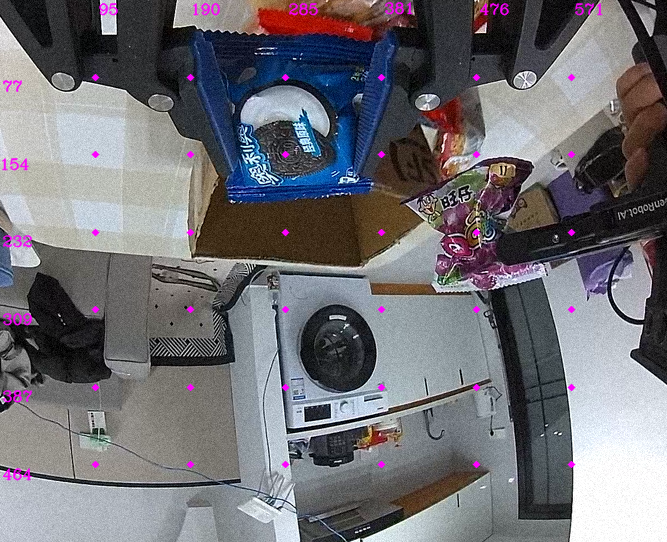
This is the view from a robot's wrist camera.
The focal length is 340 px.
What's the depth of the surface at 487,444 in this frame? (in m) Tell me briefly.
2.65 m or so.
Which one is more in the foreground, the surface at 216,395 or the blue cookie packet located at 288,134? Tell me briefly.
That would be the blue cookie packet located at 288,134.
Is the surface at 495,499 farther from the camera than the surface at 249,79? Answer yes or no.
yes
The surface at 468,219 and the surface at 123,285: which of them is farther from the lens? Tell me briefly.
That's the surface at 123,285.
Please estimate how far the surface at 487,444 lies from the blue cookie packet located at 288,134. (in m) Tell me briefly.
Around 3.40 m, point to point.
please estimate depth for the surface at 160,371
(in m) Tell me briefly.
1.92 m from the camera.
